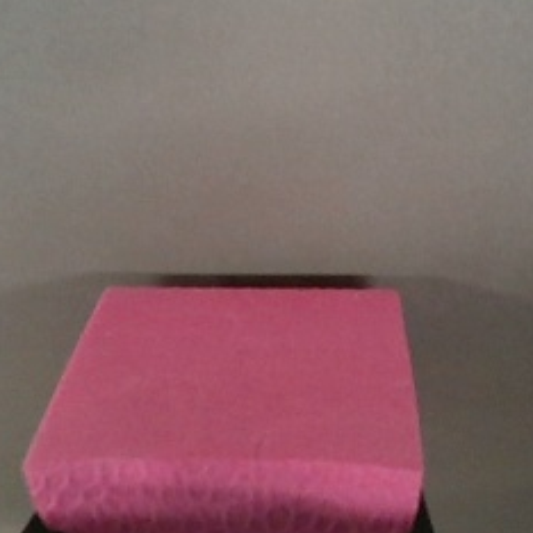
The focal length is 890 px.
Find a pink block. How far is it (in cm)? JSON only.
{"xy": [226, 452], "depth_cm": 13.0}
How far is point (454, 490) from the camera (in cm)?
21.1
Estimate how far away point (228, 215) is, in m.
0.18
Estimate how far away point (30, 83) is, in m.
0.17
